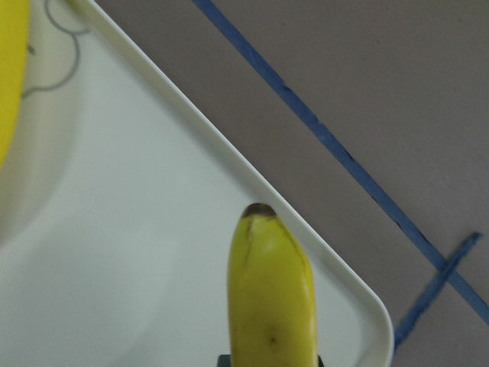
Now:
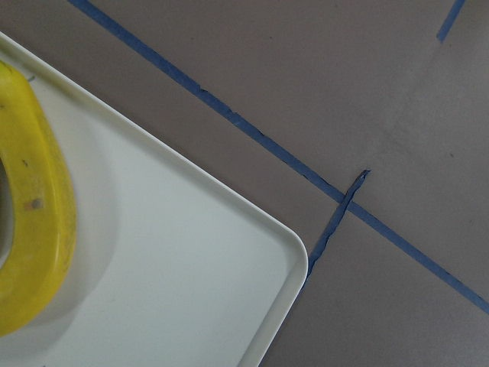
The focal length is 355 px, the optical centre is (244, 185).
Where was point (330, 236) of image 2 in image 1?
[420, 313]
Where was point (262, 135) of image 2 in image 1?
[351, 159]
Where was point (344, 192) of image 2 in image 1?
[445, 256]
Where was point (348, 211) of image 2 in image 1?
[447, 283]
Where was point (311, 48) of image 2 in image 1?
[426, 66]
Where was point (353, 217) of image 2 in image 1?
[454, 293]
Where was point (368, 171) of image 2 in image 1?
[479, 235]
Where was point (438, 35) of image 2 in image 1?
out of view
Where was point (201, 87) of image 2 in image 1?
[285, 84]
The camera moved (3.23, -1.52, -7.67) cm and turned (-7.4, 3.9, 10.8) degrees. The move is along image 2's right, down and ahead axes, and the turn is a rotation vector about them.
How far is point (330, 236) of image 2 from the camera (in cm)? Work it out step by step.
In image 1: (420, 313)
Lens distortion: small
Corrected for the turn = (420, 313) rotated by (7.4, -3.9, -10.8) degrees = (401, 230)
Parallax in x = 401 − 330 = 71 px
Pixels from centre = 401 − 244 = 157 px
Depth = (focal length × move right − pixels from centre × move ahead) / parallax = (355 × 3.23 − 157 × (-7.67)) / 71 = (1146.65 − (-1204.19)) / 71 = 2350.84 / 71 = 33.1 cm
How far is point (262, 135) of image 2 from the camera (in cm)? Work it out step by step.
In image 1: (351, 159)
Lens distortion: small
Corrected for the turn = (351, 159) rotated by (7.4, -3.9, -10.8) degrees = (316, 96)
Parallax in x = 316 − 262 = 54 px
Pixels from centre = 316 − 244 = 72 px
Depth = (focal length × move right − pixels from centre × move ahead) / parallax = (355 × 3.23 − 72 × (-7.67)) / 54 = (1146.65 − (-552.24)) / 54 = 1698.89 / 54 = 31.5 cm
